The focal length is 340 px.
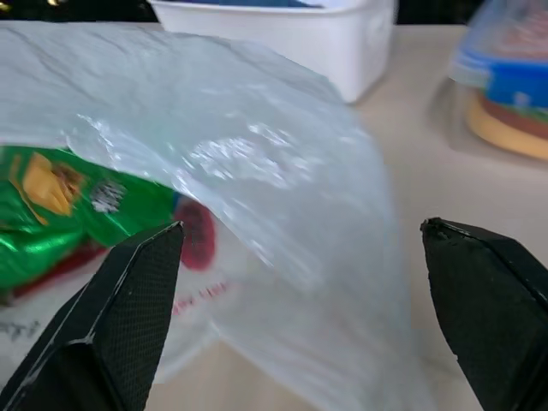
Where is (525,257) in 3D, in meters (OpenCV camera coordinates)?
(0.052, 0.011, 0.068)

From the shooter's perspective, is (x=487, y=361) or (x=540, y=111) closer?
(x=487, y=361)

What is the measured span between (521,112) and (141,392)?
9.82 inches

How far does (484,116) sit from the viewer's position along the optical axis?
0.744 feet

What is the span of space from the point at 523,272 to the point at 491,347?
17 mm

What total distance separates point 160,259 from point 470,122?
0.24 meters

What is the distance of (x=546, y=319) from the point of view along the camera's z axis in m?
0.06

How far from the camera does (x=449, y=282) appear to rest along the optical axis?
8.4 centimetres

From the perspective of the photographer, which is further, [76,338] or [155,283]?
[155,283]

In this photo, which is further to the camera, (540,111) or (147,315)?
(540,111)

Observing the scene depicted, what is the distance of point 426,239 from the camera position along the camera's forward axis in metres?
0.10

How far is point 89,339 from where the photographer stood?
55 millimetres

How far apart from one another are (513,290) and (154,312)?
7.3 cm

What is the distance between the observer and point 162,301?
81 millimetres

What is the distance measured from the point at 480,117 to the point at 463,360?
206 mm

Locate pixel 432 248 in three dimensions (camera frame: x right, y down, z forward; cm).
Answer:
(4.5, 1.2, 9.3)

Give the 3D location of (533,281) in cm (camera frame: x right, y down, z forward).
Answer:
(4.9, 1.4, 6.2)

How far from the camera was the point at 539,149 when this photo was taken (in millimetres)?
220

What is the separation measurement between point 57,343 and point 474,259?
8.3 cm

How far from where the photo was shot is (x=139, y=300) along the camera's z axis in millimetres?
69

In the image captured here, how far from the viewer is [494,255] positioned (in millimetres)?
70

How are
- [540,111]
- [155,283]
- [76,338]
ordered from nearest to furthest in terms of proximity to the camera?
[76,338], [155,283], [540,111]

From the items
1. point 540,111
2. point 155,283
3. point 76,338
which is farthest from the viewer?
point 540,111
